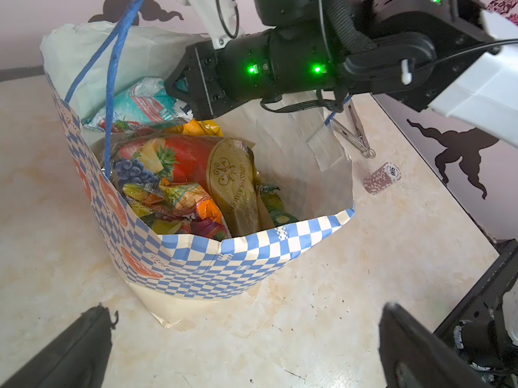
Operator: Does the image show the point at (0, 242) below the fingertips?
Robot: No.
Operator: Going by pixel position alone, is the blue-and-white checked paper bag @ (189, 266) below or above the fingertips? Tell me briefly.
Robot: The blue-and-white checked paper bag @ (189, 266) appears above the fingertips in the camera image.
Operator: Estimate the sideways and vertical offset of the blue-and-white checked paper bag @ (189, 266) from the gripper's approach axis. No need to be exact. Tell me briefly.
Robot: It's 4 centimetres to the left and 9 centimetres down.
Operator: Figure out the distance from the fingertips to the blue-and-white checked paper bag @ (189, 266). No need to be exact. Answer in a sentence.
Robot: The straight-line distance between the gripper tips and the blue-and-white checked paper bag @ (189, 266) is 15 centimetres.
